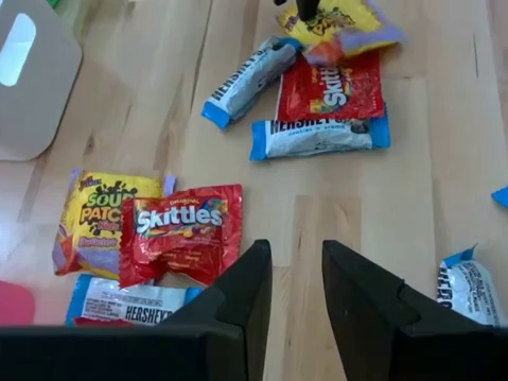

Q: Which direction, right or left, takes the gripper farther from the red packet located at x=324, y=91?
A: left
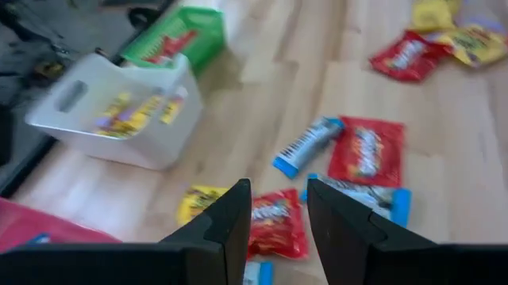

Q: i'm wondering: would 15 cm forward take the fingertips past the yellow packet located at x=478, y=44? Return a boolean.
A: false
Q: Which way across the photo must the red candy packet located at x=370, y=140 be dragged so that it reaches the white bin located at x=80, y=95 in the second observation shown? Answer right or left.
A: left
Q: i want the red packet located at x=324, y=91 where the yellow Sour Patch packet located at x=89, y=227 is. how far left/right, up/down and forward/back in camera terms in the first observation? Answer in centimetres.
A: left: 16.0 cm, then down: 9.3 cm, then back: 0.6 cm
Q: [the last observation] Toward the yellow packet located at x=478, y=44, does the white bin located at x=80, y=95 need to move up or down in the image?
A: up
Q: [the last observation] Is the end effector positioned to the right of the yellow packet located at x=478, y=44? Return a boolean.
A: false
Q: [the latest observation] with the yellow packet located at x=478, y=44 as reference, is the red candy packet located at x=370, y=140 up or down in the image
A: down
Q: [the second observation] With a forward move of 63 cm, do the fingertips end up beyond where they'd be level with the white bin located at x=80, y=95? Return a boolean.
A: true
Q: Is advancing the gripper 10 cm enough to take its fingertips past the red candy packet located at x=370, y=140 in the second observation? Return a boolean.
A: false
